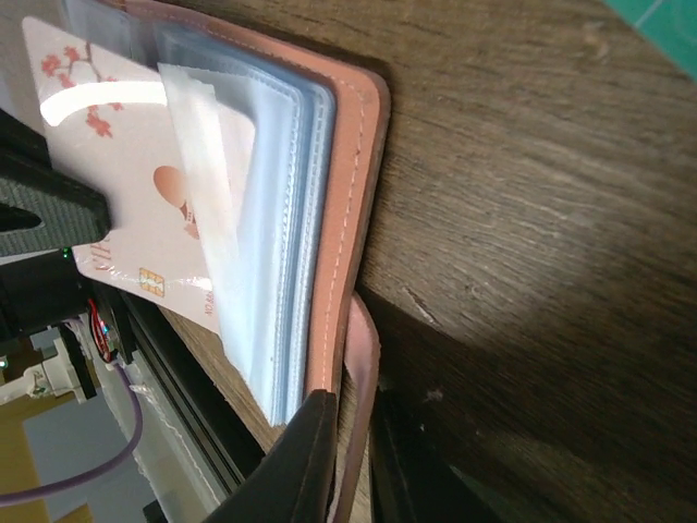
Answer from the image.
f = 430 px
Give me the in-plane correction for aiming the gripper at the teal plastic credit card. Report lengths in centimetres. right: 2.9, up: 7.5
Estimate how far from the lens the teal plastic credit card is. Report lengths in centimetres. Digits only. 4.0
